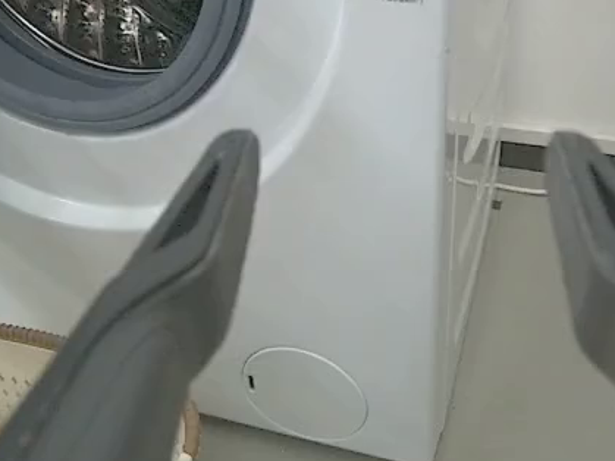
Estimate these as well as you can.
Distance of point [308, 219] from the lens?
52.2 cm
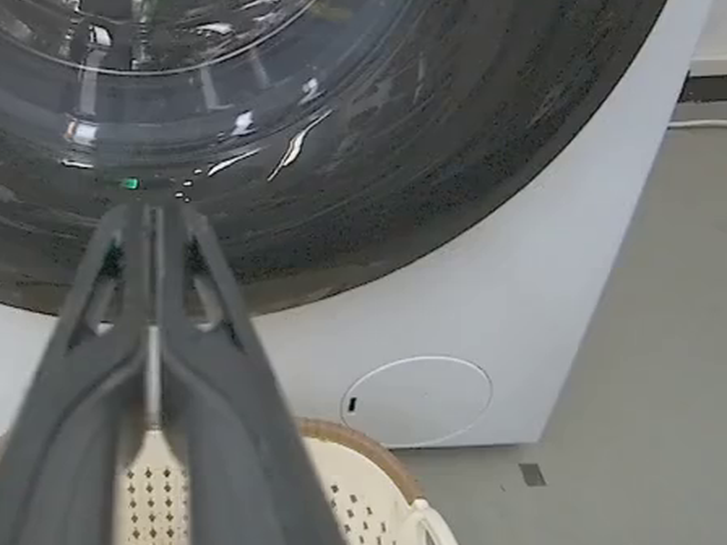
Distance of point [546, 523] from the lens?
68.9 cm
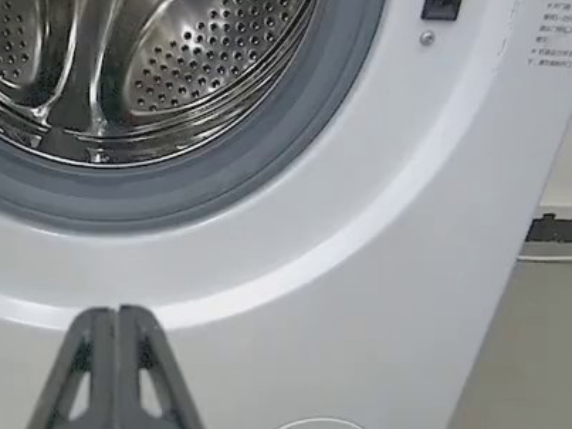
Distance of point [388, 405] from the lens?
59.9 cm
